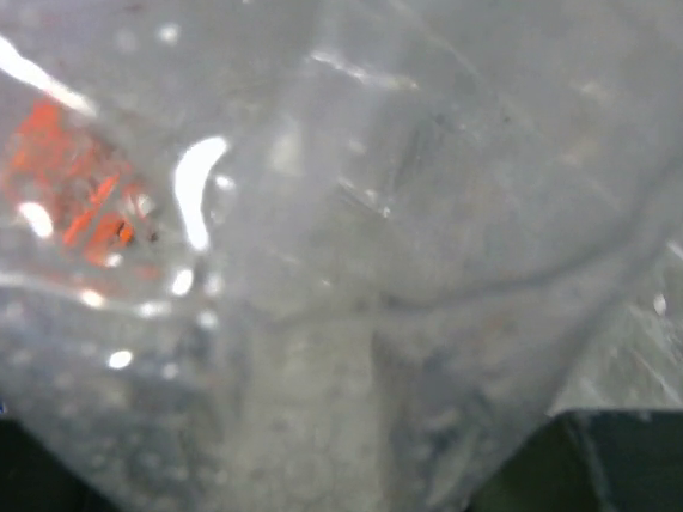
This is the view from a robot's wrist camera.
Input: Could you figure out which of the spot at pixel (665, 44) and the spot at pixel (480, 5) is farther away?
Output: The spot at pixel (480, 5).
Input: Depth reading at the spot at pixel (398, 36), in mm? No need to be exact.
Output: 354 mm.
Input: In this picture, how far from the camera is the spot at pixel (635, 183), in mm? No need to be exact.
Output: 271 mm.
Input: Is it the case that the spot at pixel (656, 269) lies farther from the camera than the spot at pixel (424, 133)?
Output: No.
